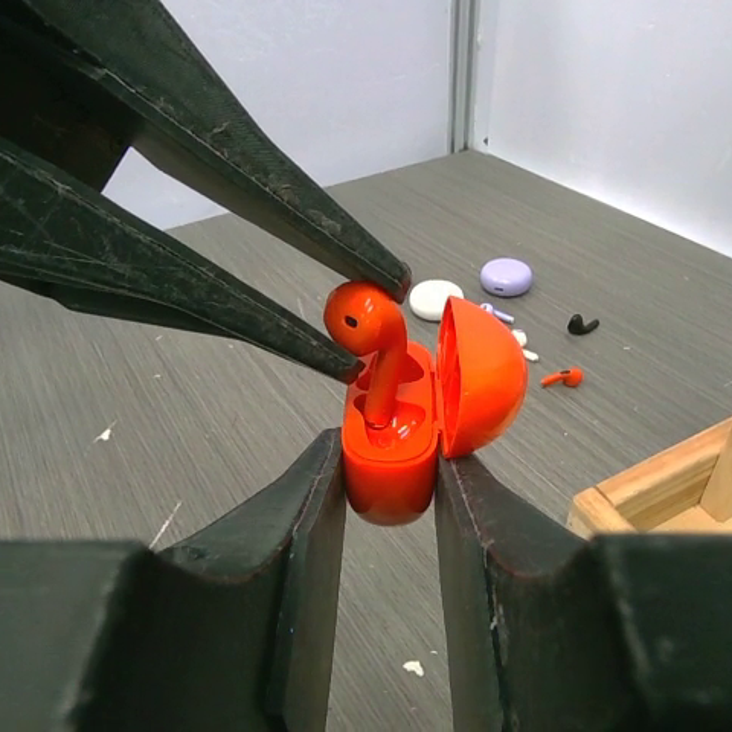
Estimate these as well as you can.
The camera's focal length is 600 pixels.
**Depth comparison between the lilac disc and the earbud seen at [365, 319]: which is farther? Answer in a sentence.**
My answer is the lilac disc.

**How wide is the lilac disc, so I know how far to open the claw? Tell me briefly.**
Roughly 0.047 m.

